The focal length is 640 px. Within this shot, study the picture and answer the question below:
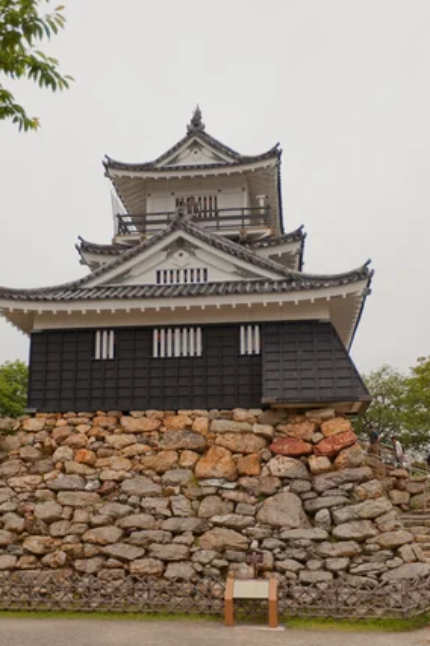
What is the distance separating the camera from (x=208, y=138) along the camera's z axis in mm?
24361

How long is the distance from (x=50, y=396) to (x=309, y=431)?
6684mm

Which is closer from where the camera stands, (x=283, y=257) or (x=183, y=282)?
(x=183, y=282)

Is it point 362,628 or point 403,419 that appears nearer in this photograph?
point 362,628

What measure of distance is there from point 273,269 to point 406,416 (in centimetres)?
2073

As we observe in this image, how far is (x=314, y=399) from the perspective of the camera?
15303 mm

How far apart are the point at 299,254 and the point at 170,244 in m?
6.07

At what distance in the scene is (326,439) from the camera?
611 inches

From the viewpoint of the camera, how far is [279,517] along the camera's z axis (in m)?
14.5

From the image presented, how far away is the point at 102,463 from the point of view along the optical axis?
1566 centimetres

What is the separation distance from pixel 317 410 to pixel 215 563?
14.5 ft

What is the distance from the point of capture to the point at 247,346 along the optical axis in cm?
1644

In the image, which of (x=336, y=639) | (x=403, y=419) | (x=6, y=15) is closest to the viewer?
(x=6, y=15)

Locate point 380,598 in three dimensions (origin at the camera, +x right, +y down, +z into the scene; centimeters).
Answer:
(330, 548, 1285)

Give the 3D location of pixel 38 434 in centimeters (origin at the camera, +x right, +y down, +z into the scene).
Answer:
(-449, 283, 1617)

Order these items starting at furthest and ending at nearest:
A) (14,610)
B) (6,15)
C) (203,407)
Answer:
(203,407), (14,610), (6,15)

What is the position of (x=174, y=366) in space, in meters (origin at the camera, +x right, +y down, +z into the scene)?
(-1.03, 1.11, 16.47)

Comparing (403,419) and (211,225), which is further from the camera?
(403,419)

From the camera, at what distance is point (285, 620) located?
12.4 metres

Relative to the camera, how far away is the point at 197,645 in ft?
33.5

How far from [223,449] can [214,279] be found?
5024 millimetres

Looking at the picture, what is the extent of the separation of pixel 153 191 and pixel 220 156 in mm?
2799

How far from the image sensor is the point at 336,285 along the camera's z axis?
15.8 metres
